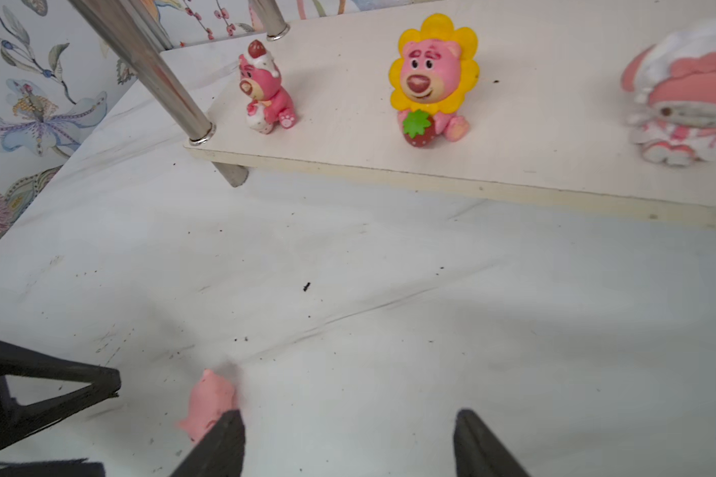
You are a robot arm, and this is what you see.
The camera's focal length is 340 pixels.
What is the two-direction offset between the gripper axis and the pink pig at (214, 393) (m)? It's 0.090 meters to the left and 0.114 meters down in the gripper's frame.
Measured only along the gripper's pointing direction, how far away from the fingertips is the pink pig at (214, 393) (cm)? That'd be 10.6 centimeters.
